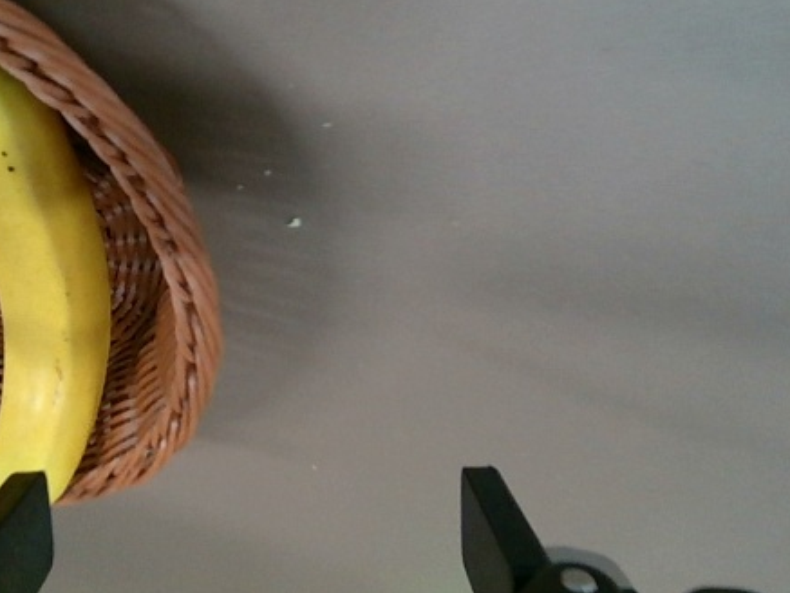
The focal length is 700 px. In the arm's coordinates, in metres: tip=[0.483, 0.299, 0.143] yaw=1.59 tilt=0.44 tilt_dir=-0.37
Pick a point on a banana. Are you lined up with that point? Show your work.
Banana: pixel (15, 165)
Where the gripper would land: (332, 198)
Error right in the picture: about -0.095 m
Error up in the picture: about 0.040 m
Picture right, in the arm's axes = (cos(yaw), sin(yaw)) = (cos(1.59), sin(1.59)) = (-0.019, 1.000)
Picture up, in the arm's axes = (-sin(yaw), cos(yaw)) = (-1.000, -0.019)
Move = error right * picture right + error up * picture up = -0.095 * (-0.019, 1.000) + 0.040 * (-1.000, -0.019) = (-0.038, -0.096) m
Goal = tip + move = (0.483, 0.299) + (-0.038, -0.096) = (0.445, 0.203) m
Distance to move = sqrt((-0.038)^2 + (-0.096)^2) = 0.103 m
Lined up (within 0.02 m)? 0.103 >= 0.02, so no
